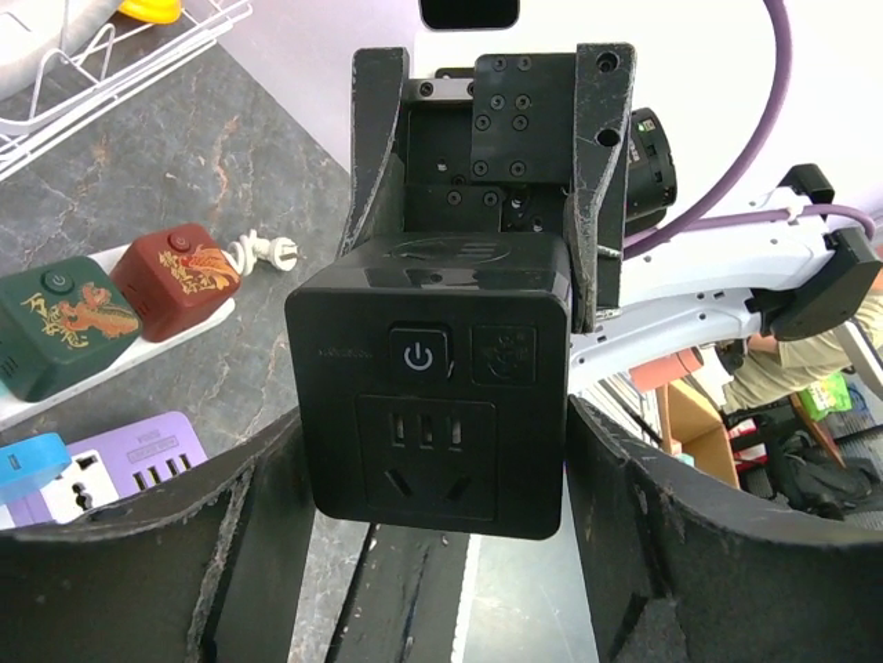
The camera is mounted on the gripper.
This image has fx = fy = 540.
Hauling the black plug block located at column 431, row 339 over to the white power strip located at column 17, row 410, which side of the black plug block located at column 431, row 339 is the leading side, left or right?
left

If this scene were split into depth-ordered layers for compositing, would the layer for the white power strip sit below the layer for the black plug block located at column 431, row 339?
yes

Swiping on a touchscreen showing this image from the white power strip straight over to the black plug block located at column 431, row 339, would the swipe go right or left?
right

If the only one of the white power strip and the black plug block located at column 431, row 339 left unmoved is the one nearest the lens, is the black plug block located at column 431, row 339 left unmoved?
yes

